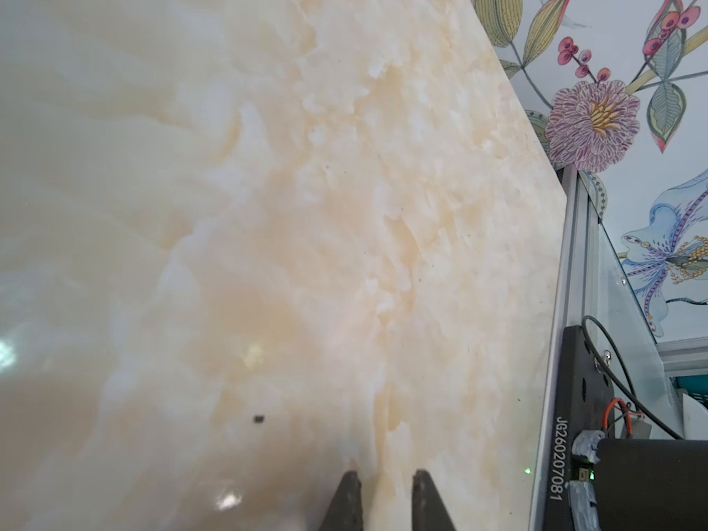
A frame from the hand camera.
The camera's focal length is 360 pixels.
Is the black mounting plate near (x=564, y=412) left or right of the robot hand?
right

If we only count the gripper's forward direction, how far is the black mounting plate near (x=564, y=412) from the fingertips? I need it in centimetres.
9.2 cm

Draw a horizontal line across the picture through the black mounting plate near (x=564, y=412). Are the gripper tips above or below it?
below

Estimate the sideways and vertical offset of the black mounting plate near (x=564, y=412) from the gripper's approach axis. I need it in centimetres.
10.3 cm right / 6.4 cm down

